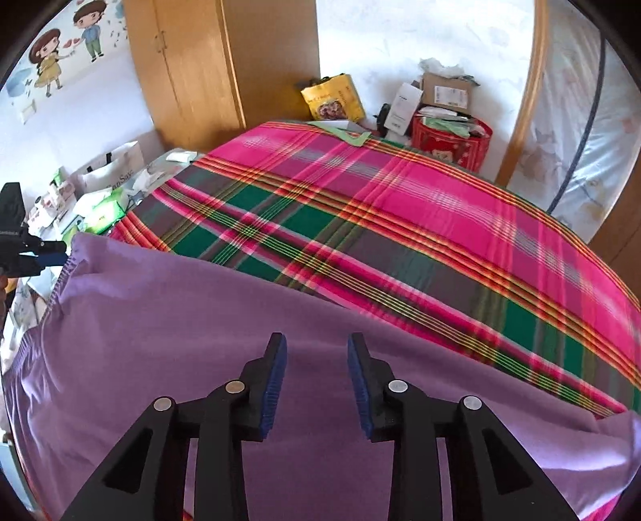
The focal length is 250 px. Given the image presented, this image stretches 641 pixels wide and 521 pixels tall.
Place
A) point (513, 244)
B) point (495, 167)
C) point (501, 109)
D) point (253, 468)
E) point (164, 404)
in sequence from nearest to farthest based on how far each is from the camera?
1. point (164, 404)
2. point (253, 468)
3. point (513, 244)
4. point (501, 109)
5. point (495, 167)

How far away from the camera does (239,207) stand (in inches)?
8.99

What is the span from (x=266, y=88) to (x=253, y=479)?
1.08m

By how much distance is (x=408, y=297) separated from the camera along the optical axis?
16.3cm

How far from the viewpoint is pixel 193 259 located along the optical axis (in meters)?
0.18

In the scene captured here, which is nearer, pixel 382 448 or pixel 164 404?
pixel 164 404

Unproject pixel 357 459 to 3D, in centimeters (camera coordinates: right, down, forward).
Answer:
(1.8, 9.2, 9.8)

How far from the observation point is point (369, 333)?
0.454 ft

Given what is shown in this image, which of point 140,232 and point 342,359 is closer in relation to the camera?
point 342,359

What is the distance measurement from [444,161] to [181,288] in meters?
0.33

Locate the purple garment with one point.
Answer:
[240,361]

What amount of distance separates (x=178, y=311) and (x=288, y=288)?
0.08 meters

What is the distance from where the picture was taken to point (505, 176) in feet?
2.72

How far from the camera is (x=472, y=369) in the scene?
119 mm

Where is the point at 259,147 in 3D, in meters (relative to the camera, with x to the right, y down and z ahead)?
(-0.085, -0.180, 0.306)

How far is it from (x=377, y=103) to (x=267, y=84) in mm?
520

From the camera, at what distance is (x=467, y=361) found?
0.12 metres

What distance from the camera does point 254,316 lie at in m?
0.15
